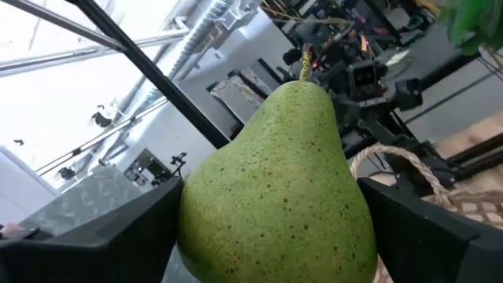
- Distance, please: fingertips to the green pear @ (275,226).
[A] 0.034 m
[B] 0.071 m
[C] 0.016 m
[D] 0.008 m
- [A] 0.034 m
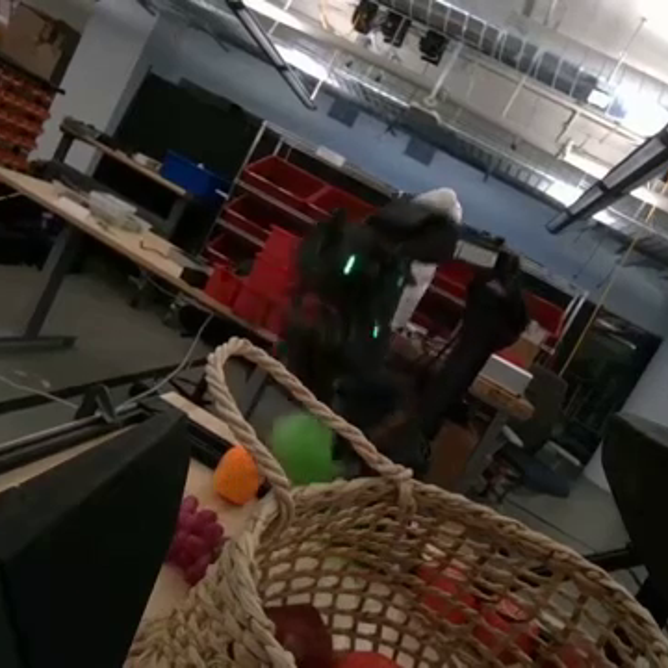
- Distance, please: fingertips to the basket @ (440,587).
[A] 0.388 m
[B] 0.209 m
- [A] 0.388 m
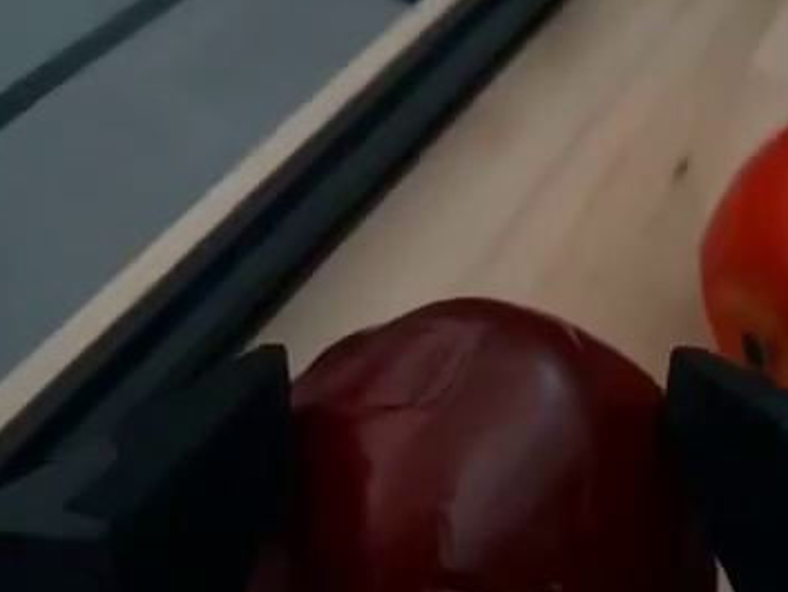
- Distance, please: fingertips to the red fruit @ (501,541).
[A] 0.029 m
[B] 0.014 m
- [A] 0.029 m
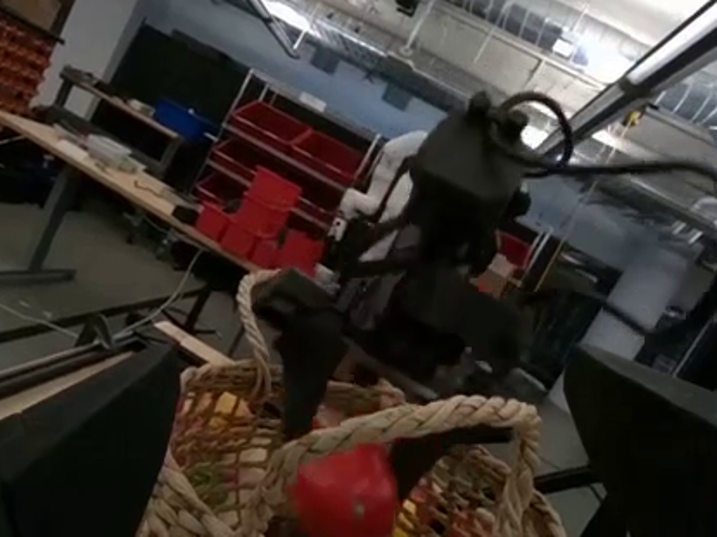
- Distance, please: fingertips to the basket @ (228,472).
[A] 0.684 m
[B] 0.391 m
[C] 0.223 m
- [B] 0.391 m
